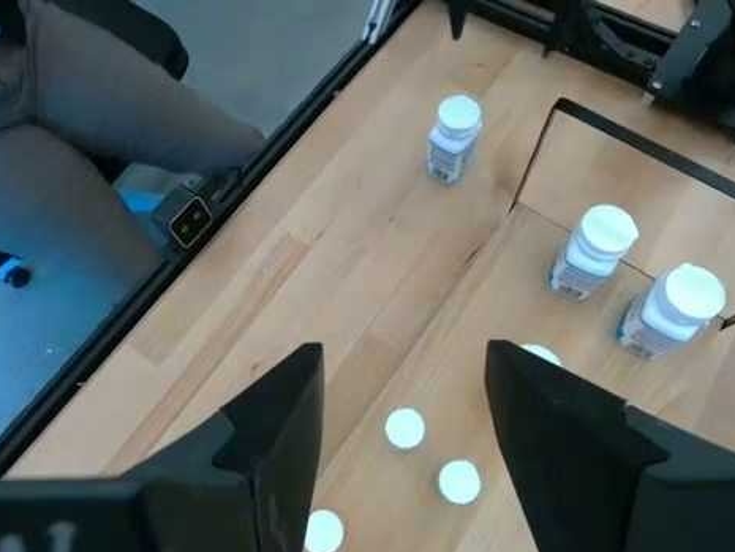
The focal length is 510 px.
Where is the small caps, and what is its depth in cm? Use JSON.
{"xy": [405, 427], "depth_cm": 34.4}
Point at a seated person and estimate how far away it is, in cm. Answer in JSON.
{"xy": [0, 143], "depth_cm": 58.0}
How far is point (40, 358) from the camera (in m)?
1.34
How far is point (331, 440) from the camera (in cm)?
44.8
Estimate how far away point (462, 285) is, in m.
0.45
